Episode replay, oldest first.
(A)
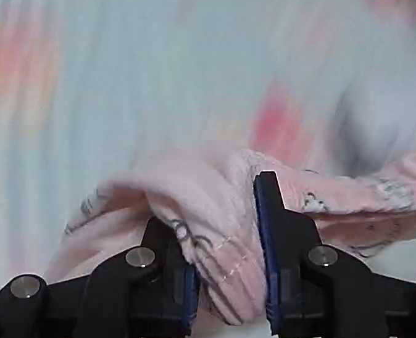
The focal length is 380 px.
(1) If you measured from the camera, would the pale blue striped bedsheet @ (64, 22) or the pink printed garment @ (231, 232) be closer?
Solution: The pink printed garment
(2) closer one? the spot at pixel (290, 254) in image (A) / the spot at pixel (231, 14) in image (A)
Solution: The spot at pixel (290, 254) in image (A)
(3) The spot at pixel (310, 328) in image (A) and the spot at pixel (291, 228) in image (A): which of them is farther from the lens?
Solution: The spot at pixel (291, 228) in image (A)
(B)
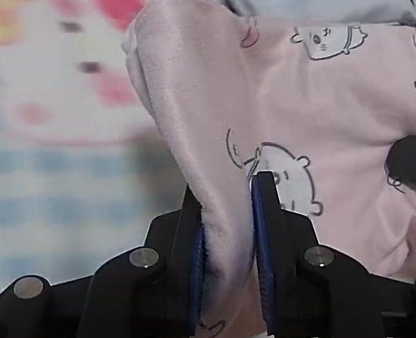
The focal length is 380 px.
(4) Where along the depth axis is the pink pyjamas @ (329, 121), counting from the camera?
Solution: Around 13.0cm
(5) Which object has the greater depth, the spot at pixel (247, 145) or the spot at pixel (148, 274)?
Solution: The spot at pixel (247, 145)
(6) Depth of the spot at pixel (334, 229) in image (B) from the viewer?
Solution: Around 12.6cm
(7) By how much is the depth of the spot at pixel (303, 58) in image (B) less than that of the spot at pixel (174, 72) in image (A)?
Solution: 28.4cm
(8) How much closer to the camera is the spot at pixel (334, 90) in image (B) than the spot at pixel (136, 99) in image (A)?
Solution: 23.7cm
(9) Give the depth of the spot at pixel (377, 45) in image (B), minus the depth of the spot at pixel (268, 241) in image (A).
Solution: 4.4cm
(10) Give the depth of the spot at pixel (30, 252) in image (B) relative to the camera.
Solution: Around 17.3cm
